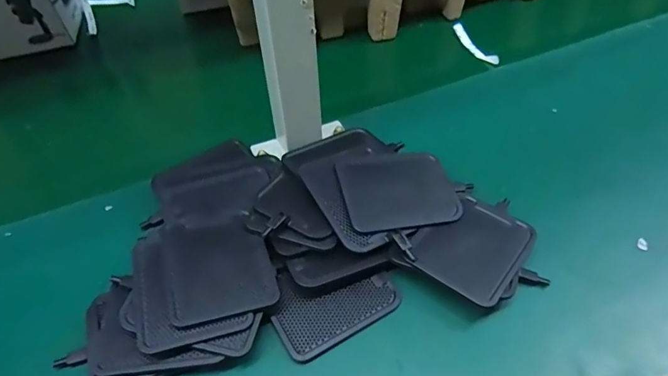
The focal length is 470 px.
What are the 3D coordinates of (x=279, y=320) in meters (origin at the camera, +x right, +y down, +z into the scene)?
(-0.042, 0.102, 0.359)

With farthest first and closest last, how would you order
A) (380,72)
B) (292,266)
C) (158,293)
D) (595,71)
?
1. (380,72)
2. (595,71)
3. (292,266)
4. (158,293)

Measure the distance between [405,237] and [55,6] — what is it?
0.543 meters

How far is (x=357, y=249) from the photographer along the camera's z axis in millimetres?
373

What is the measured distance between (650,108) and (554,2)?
26.5cm

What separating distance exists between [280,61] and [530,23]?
49.8 centimetres

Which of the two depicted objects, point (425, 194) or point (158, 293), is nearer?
point (158, 293)

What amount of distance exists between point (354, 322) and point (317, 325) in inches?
1.15

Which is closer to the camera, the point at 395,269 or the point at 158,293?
the point at 158,293

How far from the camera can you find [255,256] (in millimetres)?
377

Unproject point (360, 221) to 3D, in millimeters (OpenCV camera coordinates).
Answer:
(22, 27, 382)

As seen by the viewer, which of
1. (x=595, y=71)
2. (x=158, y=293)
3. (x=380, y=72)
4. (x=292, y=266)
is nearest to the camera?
(x=158, y=293)

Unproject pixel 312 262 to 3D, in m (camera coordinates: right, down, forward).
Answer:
(-0.017, 0.060, 0.376)

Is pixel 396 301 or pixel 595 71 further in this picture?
pixel 595 71

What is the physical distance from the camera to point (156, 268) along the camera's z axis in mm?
354

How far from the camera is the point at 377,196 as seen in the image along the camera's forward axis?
0.401m

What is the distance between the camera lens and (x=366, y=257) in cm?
37.6

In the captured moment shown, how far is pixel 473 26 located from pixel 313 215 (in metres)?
0.468

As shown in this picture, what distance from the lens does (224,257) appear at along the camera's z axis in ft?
1.218

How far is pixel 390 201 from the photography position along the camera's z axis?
400mm

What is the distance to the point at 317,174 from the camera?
16.45 inches

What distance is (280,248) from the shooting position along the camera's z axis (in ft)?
1.245

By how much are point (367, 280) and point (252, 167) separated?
155mm
